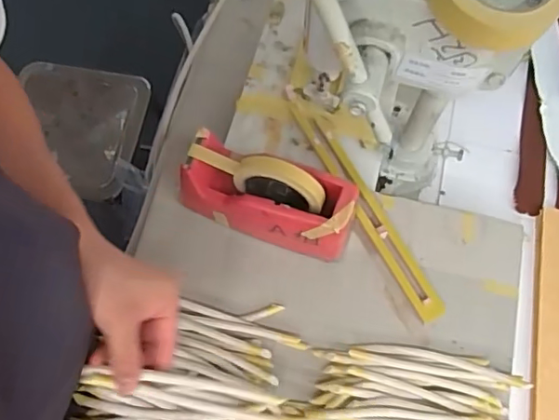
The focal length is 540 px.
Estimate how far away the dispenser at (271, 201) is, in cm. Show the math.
Edges: (180, 166), (351, 227)
Actual size ≈ 20.4 cm
Size in the image = √((351 − 180)² + (227 − 166)²) = 182 px
Distance from the camera = focal length × actual size / size in the image = 540 × 20.4 / 182 = 60.5 cm
